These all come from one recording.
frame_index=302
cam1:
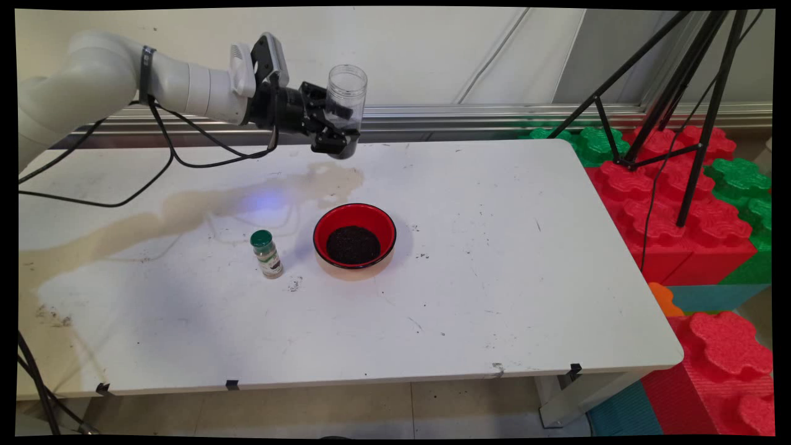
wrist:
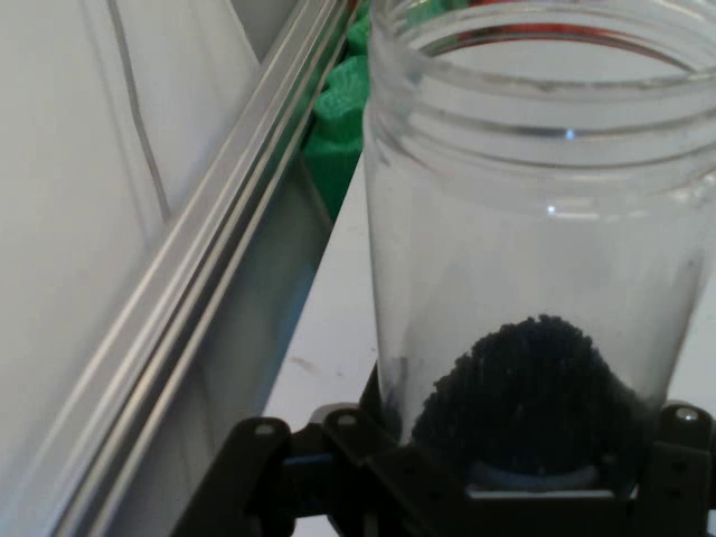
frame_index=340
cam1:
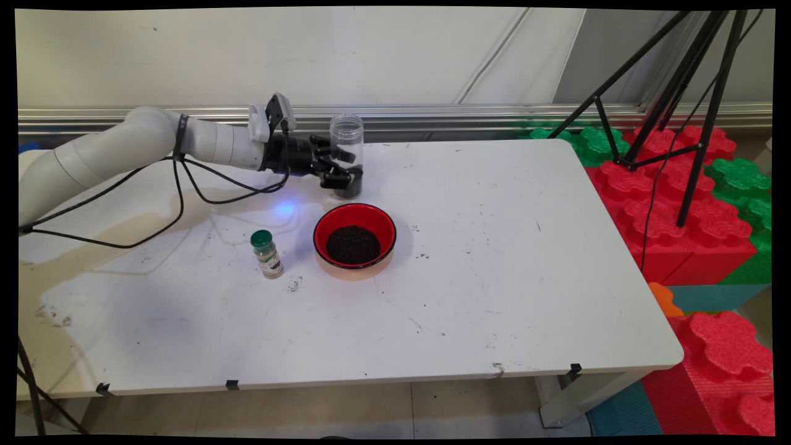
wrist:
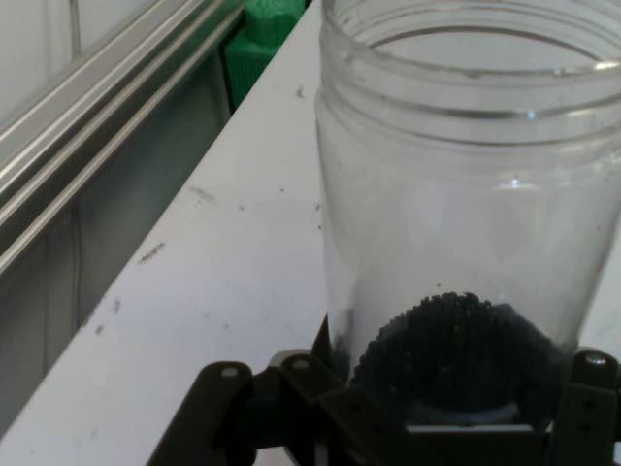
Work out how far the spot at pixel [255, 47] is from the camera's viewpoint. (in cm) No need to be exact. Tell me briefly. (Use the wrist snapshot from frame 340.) Close to 72 centimeters.
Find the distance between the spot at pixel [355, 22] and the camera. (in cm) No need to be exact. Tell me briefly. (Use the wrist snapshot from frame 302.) Looks like 93 centimeters.
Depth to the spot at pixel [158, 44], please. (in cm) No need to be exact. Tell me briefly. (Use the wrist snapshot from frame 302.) Around 69 centimeters.
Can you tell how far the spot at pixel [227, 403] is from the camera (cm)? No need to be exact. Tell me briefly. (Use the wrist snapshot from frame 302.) Close to 79 centimeters.
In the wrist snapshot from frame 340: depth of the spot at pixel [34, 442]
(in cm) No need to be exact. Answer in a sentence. I'd estimate 26 centimeters.
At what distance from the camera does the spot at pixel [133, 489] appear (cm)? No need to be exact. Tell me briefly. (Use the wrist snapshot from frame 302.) About 64 centimeters from the camera.
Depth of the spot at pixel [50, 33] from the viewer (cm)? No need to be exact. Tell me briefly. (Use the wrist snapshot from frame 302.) 57 centimeters.
